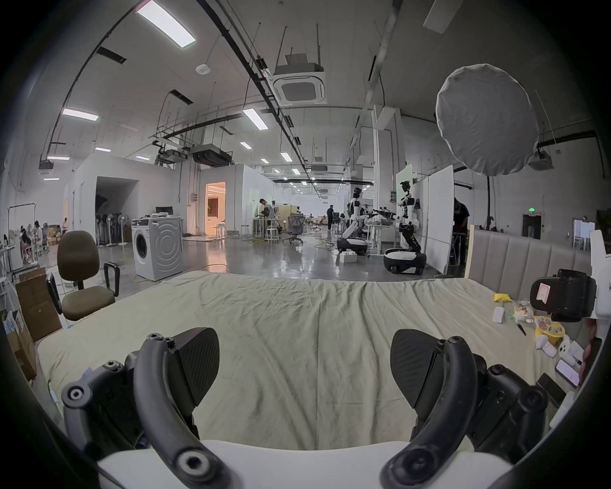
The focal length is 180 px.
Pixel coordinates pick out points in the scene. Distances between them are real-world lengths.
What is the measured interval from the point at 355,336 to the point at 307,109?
7.35 metres

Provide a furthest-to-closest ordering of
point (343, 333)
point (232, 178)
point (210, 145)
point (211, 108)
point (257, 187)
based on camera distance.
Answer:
1. point (257, 187)
2. point (232, 178)
3. point (210, 145)
4. point (211, 108)
5. point (343, 333)

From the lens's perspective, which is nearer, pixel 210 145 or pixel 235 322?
pixel 235 322

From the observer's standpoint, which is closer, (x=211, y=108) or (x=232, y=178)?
(x=211, y=108)

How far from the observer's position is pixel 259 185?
752.3 centimetres

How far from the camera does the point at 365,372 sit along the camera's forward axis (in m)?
0.36

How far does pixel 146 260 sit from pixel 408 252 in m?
3.91

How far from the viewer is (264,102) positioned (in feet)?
12.51

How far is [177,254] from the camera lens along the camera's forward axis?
7.291 feet

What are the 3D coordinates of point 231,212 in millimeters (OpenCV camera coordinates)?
(-2976, -1308, 6852)

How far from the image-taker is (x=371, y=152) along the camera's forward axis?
6.30 metres

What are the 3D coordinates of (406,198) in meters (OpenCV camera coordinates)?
(1.595, -0.746, 2.529)

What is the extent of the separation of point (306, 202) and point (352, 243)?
369.6cm

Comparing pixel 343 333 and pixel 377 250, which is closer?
pixel 343 333

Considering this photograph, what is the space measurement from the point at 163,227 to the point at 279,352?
7.958 ft

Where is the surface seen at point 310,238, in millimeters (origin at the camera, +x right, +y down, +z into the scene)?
(161, -238, 6185)

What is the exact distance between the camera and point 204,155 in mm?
5635

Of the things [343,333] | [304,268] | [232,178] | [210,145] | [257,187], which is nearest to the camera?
[343,333]

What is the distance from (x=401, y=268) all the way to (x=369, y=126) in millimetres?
5862

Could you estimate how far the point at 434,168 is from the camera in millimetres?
5961

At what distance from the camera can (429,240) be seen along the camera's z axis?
2990 millimetres

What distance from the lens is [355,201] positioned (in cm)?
393.9

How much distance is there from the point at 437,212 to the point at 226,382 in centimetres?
355.5
